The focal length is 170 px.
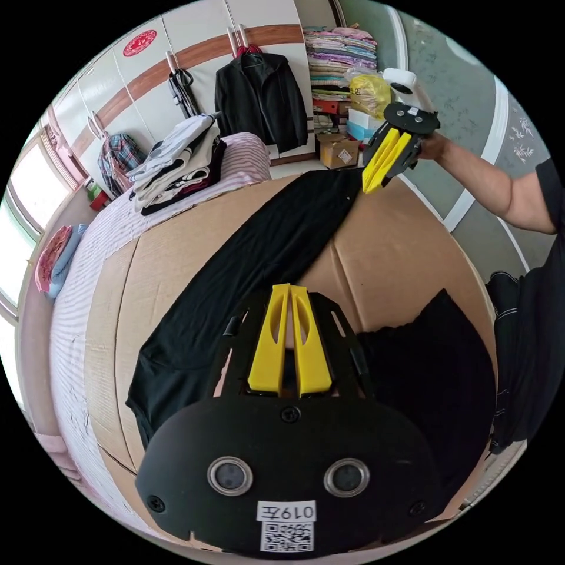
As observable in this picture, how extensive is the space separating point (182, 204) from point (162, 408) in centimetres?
54.0

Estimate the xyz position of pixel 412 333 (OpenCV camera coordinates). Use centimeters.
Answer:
(16.4, 5.9, 16.8)

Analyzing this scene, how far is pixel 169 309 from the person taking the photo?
0.824 feet

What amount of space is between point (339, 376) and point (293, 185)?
13.98 inches

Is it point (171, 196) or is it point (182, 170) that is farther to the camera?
point (171, 196)

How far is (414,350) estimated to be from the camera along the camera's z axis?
0.16m

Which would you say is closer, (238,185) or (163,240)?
(163,240)

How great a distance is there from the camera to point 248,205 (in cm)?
31.5

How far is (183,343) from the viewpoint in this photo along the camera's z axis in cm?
22.1

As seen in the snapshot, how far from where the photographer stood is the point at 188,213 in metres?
0.36

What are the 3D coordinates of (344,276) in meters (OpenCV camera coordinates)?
(0.084, -0.015, 0.223)

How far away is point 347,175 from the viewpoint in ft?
1.01

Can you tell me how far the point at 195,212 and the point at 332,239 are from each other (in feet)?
1.07

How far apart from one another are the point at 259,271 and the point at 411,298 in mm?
225

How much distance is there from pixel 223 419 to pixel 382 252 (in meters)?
0.27

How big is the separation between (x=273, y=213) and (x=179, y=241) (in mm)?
219

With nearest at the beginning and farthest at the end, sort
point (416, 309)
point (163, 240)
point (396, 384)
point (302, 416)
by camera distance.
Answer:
1. point (302, 416)
2. point (396, 384)
3. point (416, 309)
4. point (163, 240)

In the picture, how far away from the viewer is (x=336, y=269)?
229 mm

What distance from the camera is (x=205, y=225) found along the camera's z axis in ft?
1.04

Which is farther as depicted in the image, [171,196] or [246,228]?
[171,196]

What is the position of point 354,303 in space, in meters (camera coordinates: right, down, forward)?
(0.092, 0.021, 0.206)

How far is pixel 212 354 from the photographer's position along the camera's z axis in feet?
0.69

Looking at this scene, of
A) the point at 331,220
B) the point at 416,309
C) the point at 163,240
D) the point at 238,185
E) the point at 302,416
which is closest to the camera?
the point at 302,416
